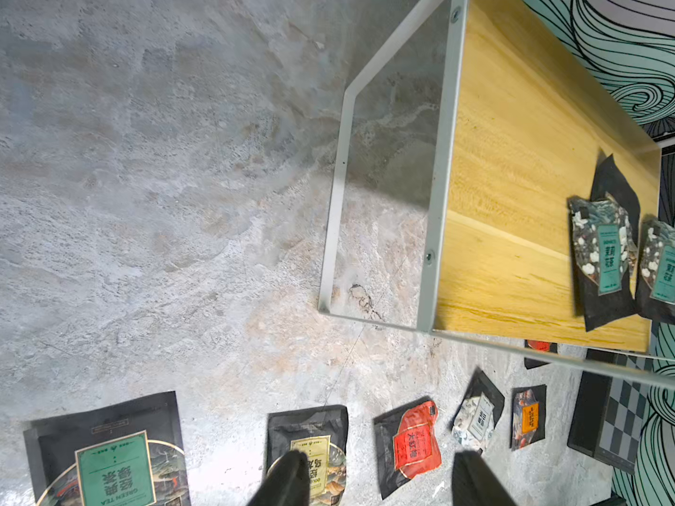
- distance gripper fingertips→the bag at (118, 445)?
- It's 22.8 cm.
